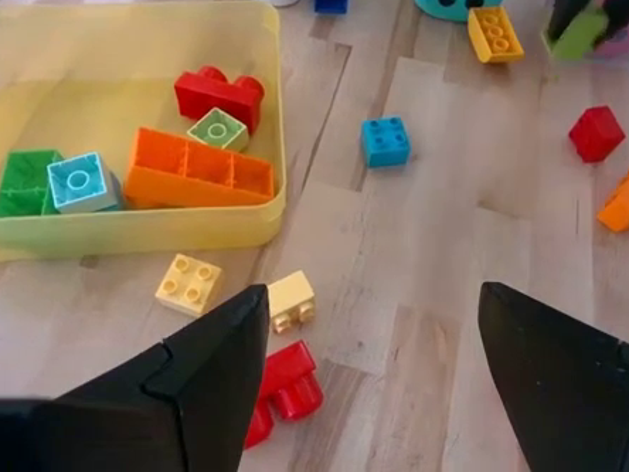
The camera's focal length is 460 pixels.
A horizontal scan of the image sees the red block at x=595, y=133 before the pale yellow block at x=189, y=287. At which edge, right or left, does the scan finish? left
Assuming x increases rightward, does the pale yellow block at x=189, y=287 have a smaller x-coordinate than the image's centre pixel? yes
Which way would a fan aimed from the blue block at x=384, y=138 at the red block at x=595, y=133 push the air, right or left as seen by the camera? right
